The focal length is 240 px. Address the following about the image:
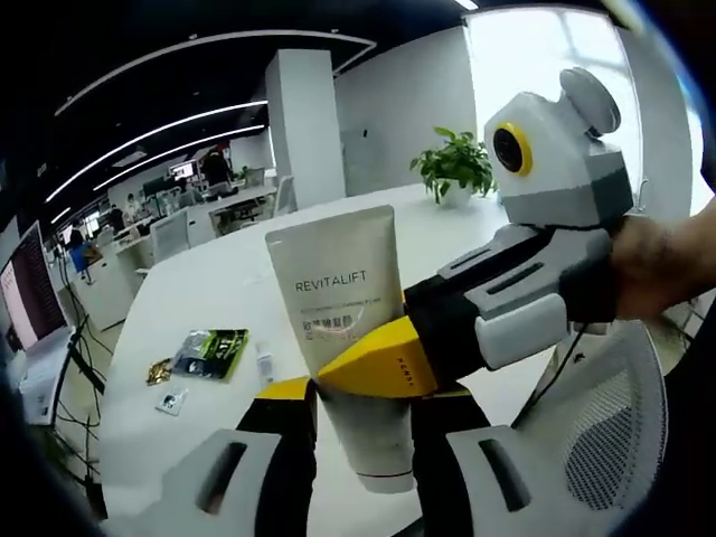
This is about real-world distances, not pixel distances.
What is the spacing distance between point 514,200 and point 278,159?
336.4cm

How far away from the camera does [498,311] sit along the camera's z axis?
0.209 ft

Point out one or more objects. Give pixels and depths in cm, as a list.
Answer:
- white desk (224,280): 58.9 cm

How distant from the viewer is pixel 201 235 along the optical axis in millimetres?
1897

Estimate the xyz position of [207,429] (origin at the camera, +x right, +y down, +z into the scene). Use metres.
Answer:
(-0.211, 0.219, 0.214)

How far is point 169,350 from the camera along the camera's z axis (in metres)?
0.344

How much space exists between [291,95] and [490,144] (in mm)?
3140

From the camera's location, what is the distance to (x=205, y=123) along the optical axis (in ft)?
12.710

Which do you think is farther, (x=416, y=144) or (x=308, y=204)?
(x=308, y=204)

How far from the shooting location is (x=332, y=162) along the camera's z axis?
2.934 m

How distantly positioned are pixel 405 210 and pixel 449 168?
26.0 cm

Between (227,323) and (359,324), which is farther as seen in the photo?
(227,323)

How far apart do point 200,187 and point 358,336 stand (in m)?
4.850

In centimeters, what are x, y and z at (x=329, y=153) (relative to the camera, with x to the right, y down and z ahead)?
(-43.5, -151.3, 285.7)

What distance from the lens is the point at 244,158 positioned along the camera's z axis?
15.839 ft

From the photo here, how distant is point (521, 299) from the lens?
2.38 inches

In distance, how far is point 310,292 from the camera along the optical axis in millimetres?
89

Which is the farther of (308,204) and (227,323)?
(308,204)
